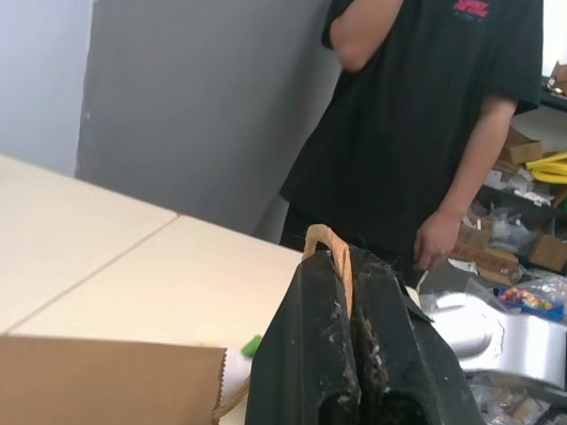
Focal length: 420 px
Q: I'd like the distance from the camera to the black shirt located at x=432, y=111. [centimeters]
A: The black shirt located at x=432, y=111 sits 83.6 cm from the camera.
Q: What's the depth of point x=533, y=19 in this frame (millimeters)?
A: Relative to the camera, point x=533, y=19 sits at a depth of 799 mm.
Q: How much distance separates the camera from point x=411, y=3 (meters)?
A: The range from the camera to point x=411, y=3 is 0.821 m.
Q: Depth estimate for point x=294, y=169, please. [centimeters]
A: The estimated depth of point x=294, y=169 from the camera is 95.7 cm.
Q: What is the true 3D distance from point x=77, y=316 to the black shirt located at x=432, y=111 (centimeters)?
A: The direct distance between point x=77, y=316 and the black shirt located at x=432, y=111 works out to 72.6 cm.
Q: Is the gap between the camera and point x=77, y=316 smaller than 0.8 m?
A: yes
